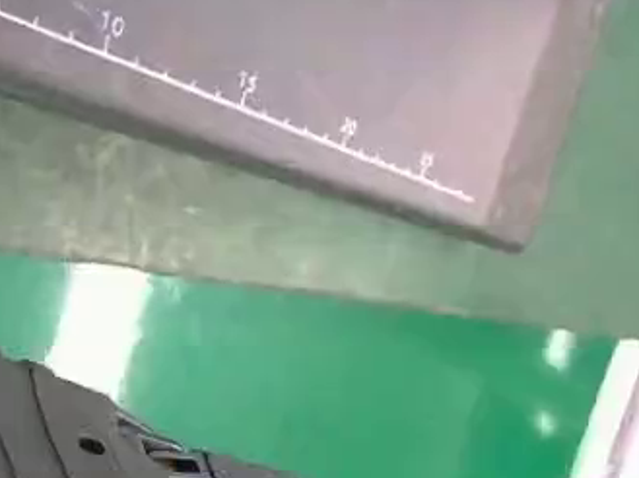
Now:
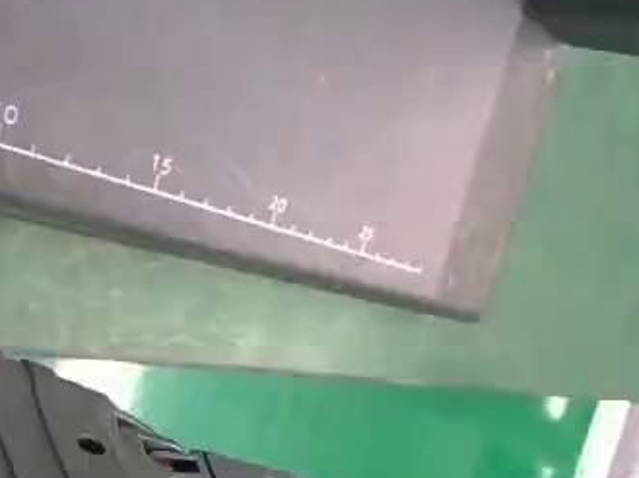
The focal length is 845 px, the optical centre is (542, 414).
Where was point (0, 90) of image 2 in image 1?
[110, 1]
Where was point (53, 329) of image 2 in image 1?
[135, 244]
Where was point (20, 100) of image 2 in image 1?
[126, 11]
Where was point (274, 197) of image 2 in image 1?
[346, 119]
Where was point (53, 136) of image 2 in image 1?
[154, 49]
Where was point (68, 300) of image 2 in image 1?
[149, 215]
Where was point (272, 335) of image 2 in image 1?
[332, 258]
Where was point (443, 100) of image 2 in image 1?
[502, 30]
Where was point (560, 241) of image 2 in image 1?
[595, 180]
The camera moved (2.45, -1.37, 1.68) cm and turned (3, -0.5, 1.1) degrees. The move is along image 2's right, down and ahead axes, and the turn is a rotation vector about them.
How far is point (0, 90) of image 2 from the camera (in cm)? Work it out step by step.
Same point in image 1: (110, 1)
Lens distortion: too large to triangulate
Depth by eye: about 22.5 cm
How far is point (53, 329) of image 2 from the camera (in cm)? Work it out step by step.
Same point in image 1: (135, 244)
Lens distortion: small
Corrected for the turn = (135, 244) rotated by (-3, 0.5, -1.1) degrees = (145, 298)
Shift in x = 145 - 53 = 92 px
Pixels from centre = 145 - 542 = -397 px
Depth = (focal length * move right - pixels from centre * move ahead) / shift = (845 * 2.45 - (-397) * 1.68) / 92 = (2070.25 - (-666.96)) / 92 = 2737.21 / 92 = 29.8 cm
